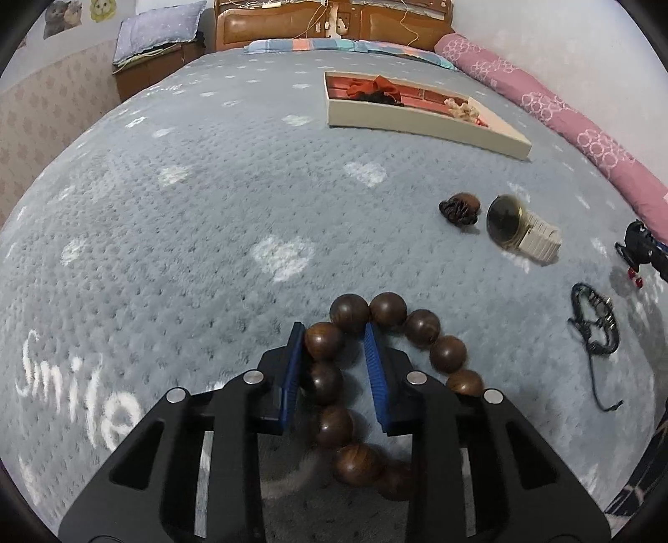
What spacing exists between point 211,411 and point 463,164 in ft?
1.049

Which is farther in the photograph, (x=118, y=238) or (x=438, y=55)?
(x=438, y=55)

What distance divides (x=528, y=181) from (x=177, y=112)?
57.4 centimetres

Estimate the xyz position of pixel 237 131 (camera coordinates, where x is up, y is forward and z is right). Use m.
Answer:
(0.164, 0.270, -0.118)

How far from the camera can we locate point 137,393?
0.088m

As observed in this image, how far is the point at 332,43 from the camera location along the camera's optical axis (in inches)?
41.60

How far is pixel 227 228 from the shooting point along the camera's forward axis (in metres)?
0.168

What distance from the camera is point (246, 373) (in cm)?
7.6

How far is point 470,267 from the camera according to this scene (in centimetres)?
16.3

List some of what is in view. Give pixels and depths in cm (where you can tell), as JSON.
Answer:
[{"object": "dark brown wooden bead bracelet", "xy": [422, 328]}, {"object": "grey-blue plush bedspread", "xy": [188, 217], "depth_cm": 17.1}]

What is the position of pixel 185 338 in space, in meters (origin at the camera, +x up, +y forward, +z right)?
(-0.037, 0.114, -0.077)

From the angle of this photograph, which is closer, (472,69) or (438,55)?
(472,69)

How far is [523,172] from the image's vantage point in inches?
11.24

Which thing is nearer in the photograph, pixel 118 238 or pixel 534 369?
pixel 534 369

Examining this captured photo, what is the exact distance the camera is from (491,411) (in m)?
0.054

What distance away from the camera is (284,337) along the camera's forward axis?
124 mm

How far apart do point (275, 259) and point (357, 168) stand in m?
0.128

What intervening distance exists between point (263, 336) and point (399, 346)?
2.68 inches
